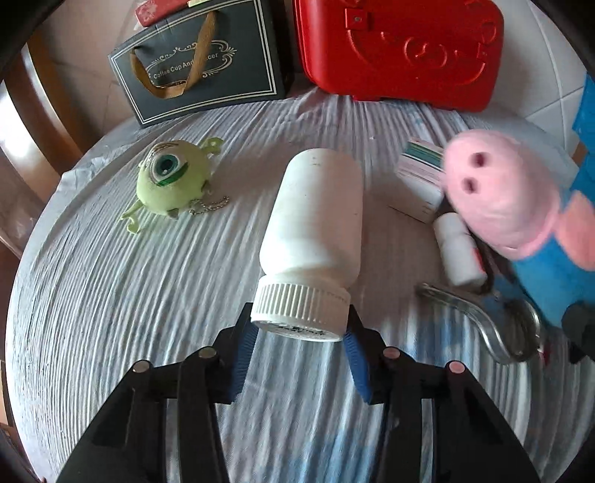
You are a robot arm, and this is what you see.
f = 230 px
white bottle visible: 1
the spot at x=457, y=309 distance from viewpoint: 5 inches
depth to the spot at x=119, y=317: 6 inches
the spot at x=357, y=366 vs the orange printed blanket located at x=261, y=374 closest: not found
